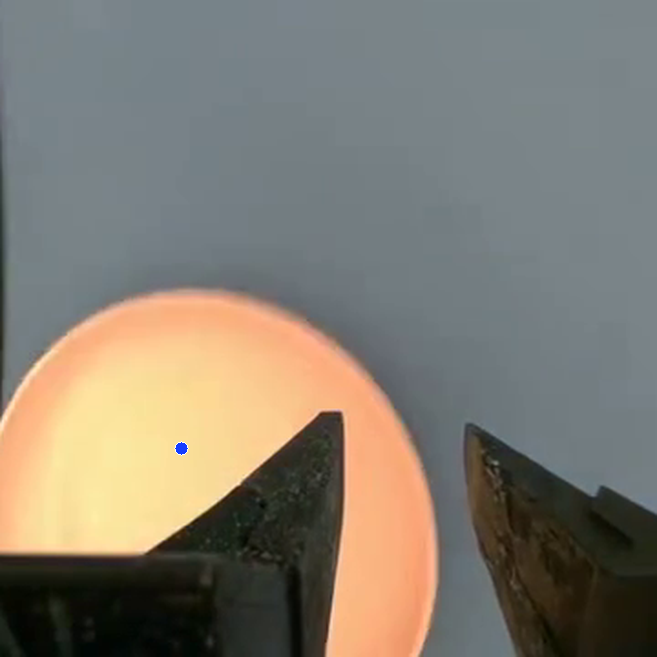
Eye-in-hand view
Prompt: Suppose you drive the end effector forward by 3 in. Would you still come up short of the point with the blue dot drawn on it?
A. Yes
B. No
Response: A

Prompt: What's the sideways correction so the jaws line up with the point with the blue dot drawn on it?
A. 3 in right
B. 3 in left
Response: B

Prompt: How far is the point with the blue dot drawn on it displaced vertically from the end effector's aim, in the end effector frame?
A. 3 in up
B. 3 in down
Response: B

